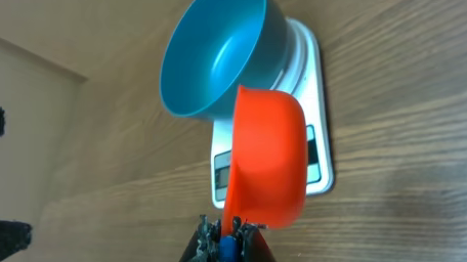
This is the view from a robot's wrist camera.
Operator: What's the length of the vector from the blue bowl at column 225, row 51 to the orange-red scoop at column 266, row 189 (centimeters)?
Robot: 32.1 centimeters.
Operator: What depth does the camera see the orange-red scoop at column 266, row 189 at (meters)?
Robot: 0.123 meters.
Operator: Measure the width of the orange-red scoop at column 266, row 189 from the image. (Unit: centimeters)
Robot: 2.9 centimeters.
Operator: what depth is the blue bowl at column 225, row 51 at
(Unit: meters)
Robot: 0.423 meters.
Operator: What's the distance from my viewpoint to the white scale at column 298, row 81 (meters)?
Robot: 0.345 meters.
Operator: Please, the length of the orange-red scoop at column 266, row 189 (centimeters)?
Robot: 5.3 centimeters.
